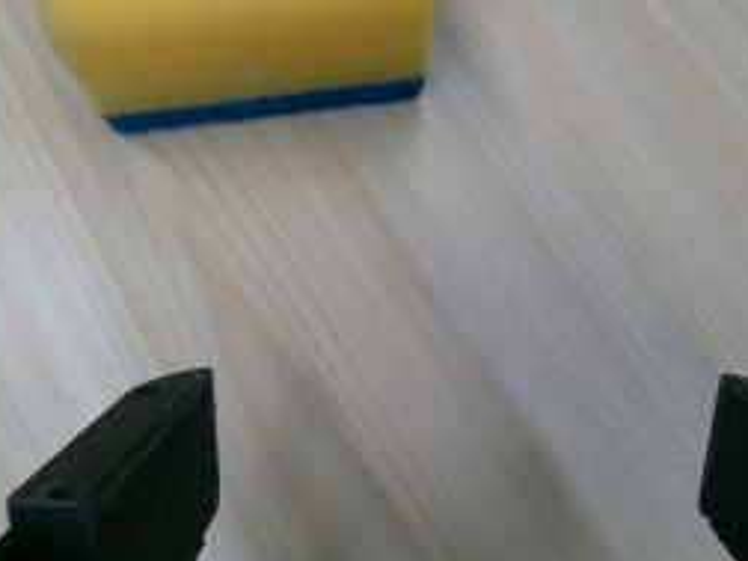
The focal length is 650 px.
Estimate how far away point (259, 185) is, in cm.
14.1
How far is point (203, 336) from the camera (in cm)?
13.5
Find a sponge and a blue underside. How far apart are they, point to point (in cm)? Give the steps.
Sponge: at (176, 63), depth ≈ 12.0 cm
Blue underside: at (387, 93), depth ≈ 14.3 cm
Gap in the image plane ≈ 3.9 cm
Depth gap = 14.3 - 12.0 = 2.3 cm
Total distance = sqrt(gap in the image plane^2 + depth gap^2) = sqrt(3.9^2 + 2.3^2) = 4.5 cm
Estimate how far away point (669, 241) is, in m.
0.14
